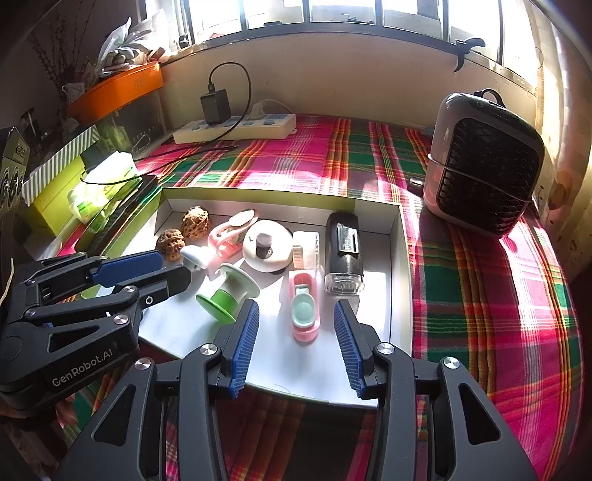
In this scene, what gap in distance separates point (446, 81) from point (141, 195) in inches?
22.58

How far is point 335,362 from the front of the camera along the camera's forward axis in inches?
5.04

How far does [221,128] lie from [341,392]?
0.427 meters

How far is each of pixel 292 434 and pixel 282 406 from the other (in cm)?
2.0

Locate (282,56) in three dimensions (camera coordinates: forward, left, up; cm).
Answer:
(34.5, 2.4, 39.3)

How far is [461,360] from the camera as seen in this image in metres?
0.114

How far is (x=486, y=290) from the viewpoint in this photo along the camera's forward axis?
145 mm

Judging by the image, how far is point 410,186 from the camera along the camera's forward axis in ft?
0.779

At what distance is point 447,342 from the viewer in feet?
0.410

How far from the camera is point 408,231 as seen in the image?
19.6 cm

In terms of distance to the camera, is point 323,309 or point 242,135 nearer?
point 323,309

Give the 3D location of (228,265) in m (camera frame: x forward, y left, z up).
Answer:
(0.141, 0.042, -0.011)

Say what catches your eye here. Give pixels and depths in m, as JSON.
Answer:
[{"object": "pink-and-mint holder", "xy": [304, 315], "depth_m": 0.128}]

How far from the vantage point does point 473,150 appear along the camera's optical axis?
0.438 ft

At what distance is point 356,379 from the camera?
0.234 ft

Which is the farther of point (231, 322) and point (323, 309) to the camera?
point (323, 309)

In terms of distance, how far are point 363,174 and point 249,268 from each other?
7.06 inches

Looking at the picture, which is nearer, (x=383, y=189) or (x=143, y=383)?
(x=143, y=383)
